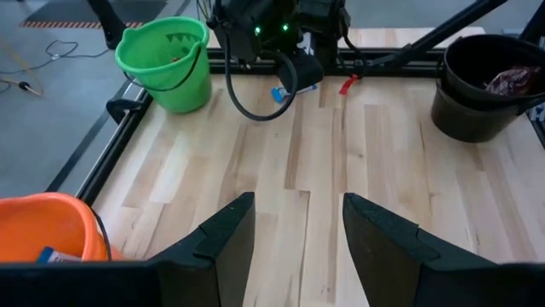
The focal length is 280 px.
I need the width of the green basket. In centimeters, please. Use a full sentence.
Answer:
Measured across, the green basket comes to 14.3cm.
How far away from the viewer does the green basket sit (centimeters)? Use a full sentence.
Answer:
The depth of the green basket is 55.9cm.
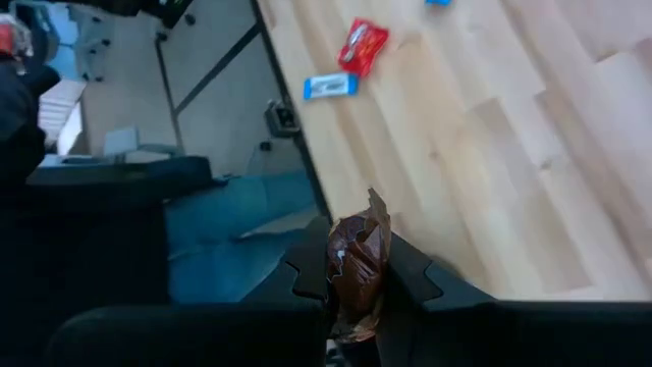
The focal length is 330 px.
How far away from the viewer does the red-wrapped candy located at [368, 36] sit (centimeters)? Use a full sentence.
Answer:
The depth of the red-wrapped candy located at [368, 36] is 45.4cm.
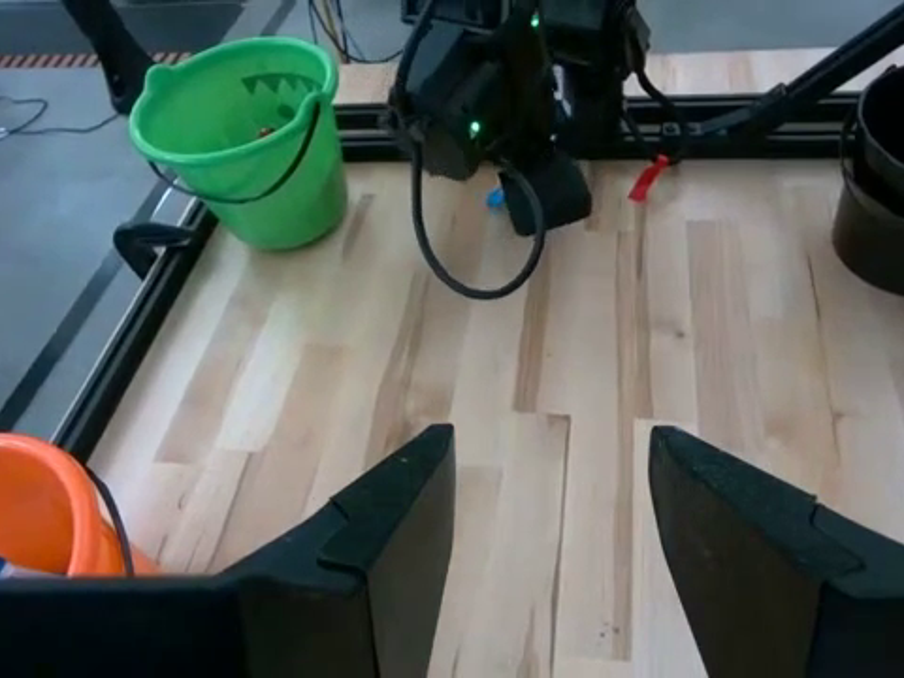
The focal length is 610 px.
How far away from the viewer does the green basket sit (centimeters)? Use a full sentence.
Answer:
The depth of the green basket is 55.3cm.
